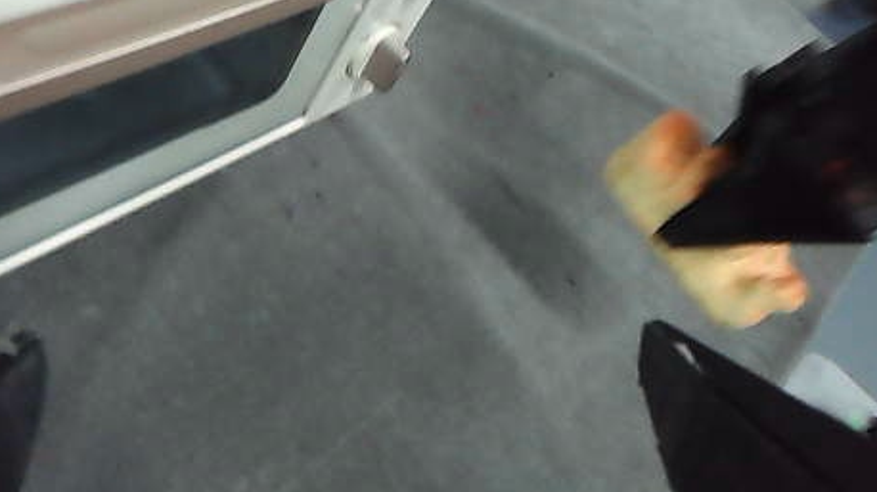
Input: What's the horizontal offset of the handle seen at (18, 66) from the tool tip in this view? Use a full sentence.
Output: The sideways correction needed to align the end effector with the handle is 8.5cm left.
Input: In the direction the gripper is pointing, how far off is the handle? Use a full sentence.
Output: The forward distance from the fingertips along the approach axis to the handle is 11.2cm.
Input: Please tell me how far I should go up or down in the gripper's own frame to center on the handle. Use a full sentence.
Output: For the arm to point straight at the handle, its up/down shift in the gripper's own frame is 1.1cm up.
